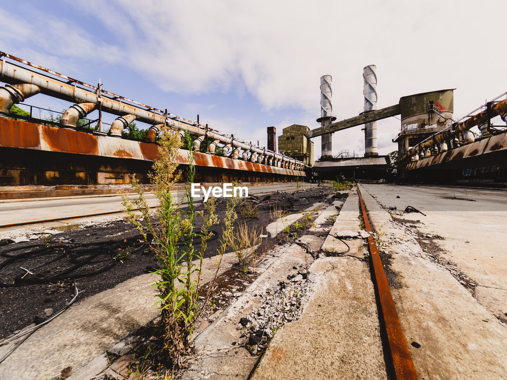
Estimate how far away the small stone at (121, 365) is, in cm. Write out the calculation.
Endpoints: (131, 353), (119, 374)
True span: about 11.3 cm
Span in the image = sqrt((131 - 119)^2 + (374 - 353)^2) = 24 px
Focal length: about 190 px
Distance = focal length * true span / span in the image = 190 * 11.3 / 24 = 89.5 cm
